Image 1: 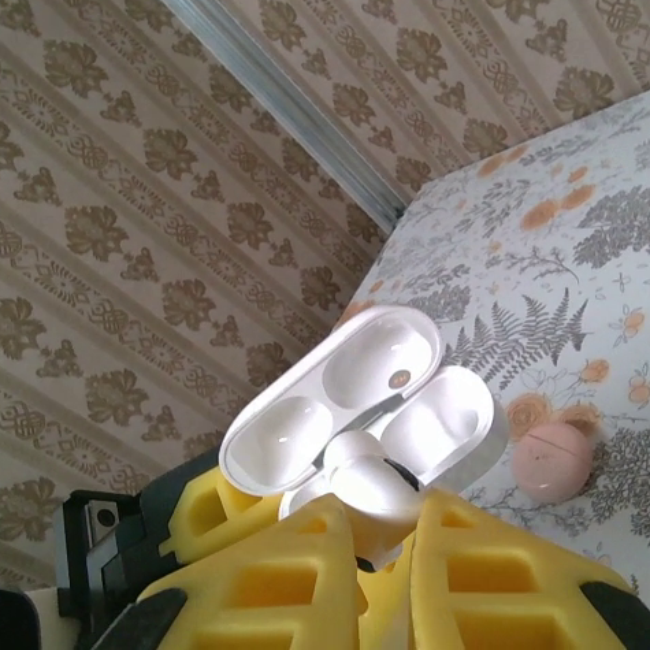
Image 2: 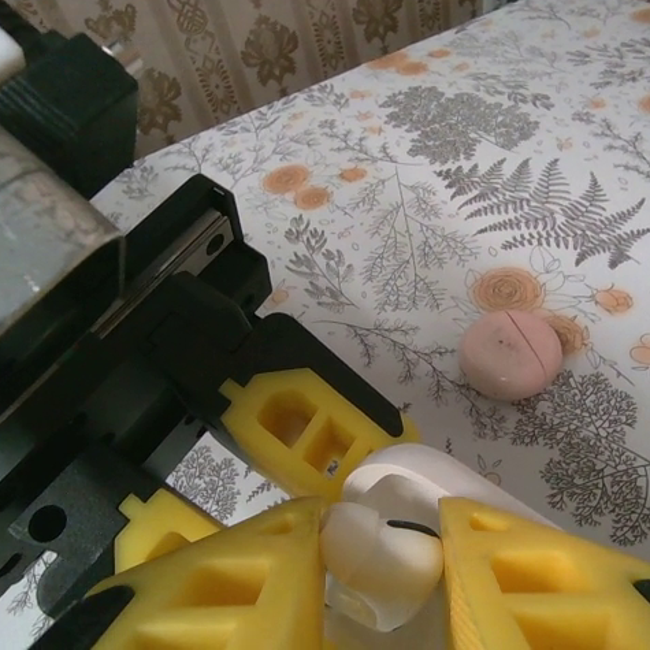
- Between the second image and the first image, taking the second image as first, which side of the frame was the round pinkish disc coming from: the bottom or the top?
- the top
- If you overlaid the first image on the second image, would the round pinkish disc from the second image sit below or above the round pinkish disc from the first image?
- above
